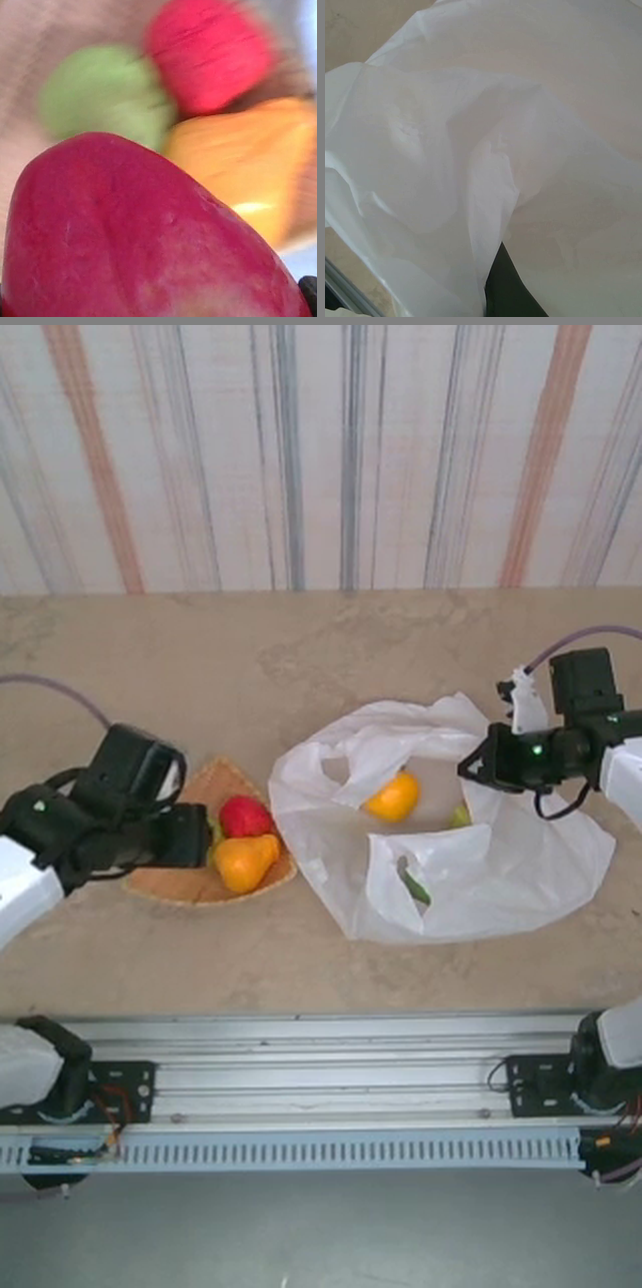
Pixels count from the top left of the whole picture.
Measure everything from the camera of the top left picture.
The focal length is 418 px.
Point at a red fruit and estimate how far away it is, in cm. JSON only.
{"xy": [149, 286], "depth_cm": 7.2}
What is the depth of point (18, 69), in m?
0.228
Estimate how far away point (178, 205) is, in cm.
8.5
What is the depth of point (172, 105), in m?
0.204
